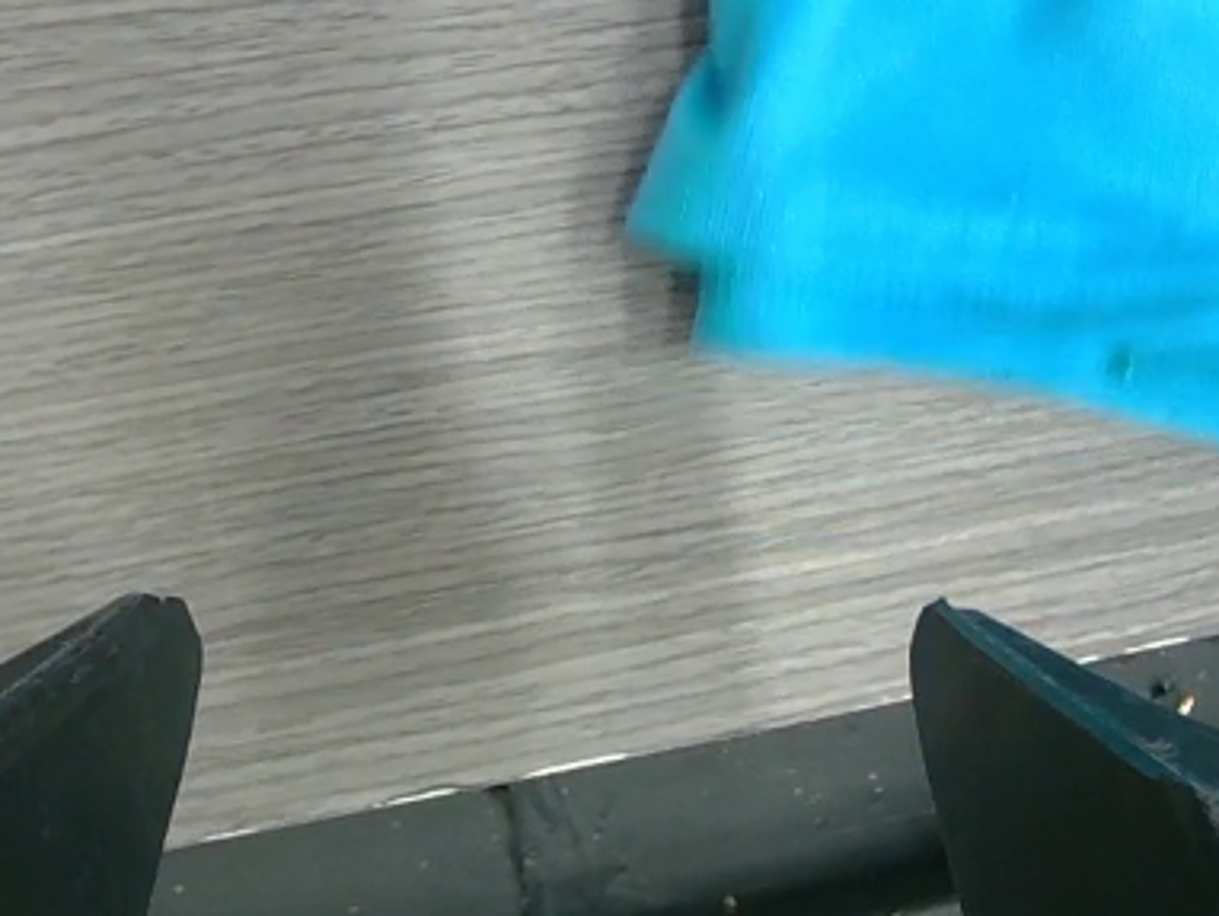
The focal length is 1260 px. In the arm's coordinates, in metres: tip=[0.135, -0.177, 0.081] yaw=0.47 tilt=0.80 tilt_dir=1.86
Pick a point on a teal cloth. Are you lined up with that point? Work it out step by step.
Teal cloth: at (1147, 68)
Spot straight below the gripper: (483, 555)
Offset right in the image ~ 0.116 m
Offset up in the image ~ 0.085 m
Image right, in the arm's axes = (cos(yaw), sin(yaw)) = (cos(0.47), sin(0.47)) = (0.892, 0.453)
Image up, in the arm's axes = (-sin(yaw), cos(yaw)) = (-0.453, 0.892)
Move = offset right * image right + offset up * image up = 0.116 * (0.892, 0.453) + 0.085 * (-0.453, 0.892) = (0.065, 0.128) m
New position = tip + move = (0.135, -0.177) + (0.065, 0.128) = (0.200, -0.049) m
Length of the move = sqrt(0.065**2 + 0.128**2) = 0.144 m
Lined up (within 0.02 m)? 0.144 >= 0.02, so no
